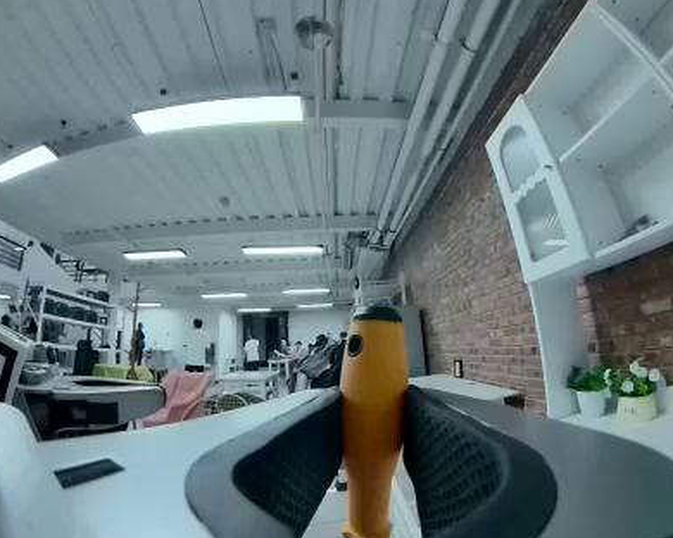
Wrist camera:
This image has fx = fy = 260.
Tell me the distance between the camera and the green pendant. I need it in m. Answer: This photo doesn't show any green pendant.
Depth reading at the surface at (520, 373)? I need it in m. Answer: In this image, the depth of the surface at (520, 373) is roughly 1.2 m.
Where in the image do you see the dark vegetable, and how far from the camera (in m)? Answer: I can't see the dark vegetable here.
